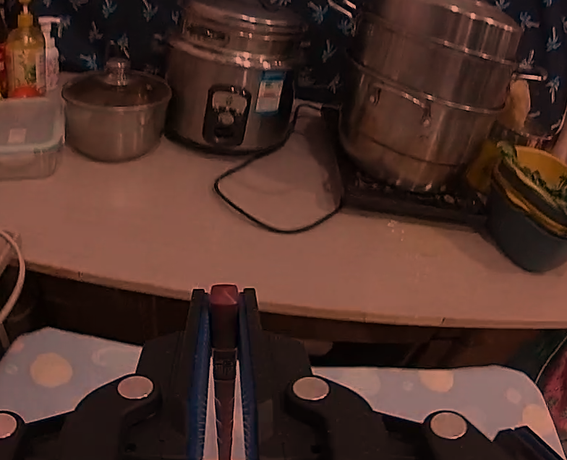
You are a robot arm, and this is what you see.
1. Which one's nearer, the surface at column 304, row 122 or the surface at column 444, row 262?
the surface at column 444, row 262
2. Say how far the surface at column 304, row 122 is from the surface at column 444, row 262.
467 mm
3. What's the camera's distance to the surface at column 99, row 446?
62 mm
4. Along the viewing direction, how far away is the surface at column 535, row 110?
904 mm
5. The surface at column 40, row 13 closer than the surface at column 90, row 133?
no
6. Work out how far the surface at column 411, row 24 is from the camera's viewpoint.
573 mm
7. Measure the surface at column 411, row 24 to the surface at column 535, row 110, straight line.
529 mm
